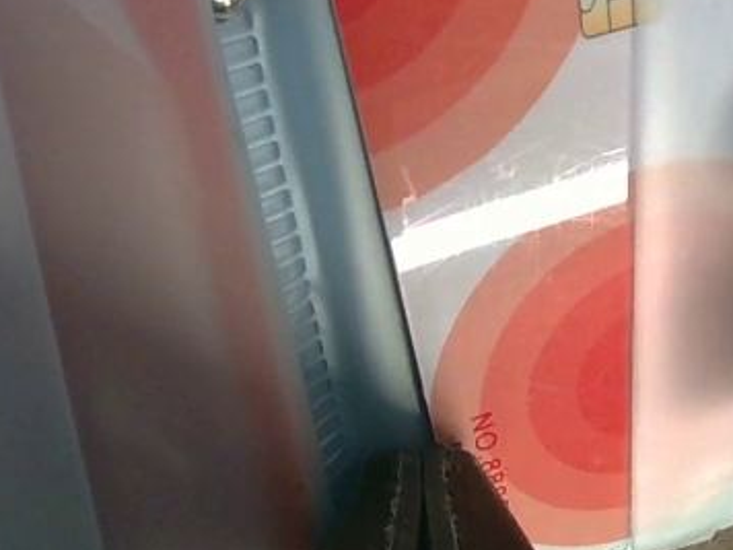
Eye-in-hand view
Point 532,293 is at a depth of 8.8 centimetres.
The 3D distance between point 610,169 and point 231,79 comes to 4.1 centimetres.
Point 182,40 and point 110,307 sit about 2.5 centimetres from each other.
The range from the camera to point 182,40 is 6.7 centimetres.
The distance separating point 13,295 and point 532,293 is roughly 5.1 centimetres.
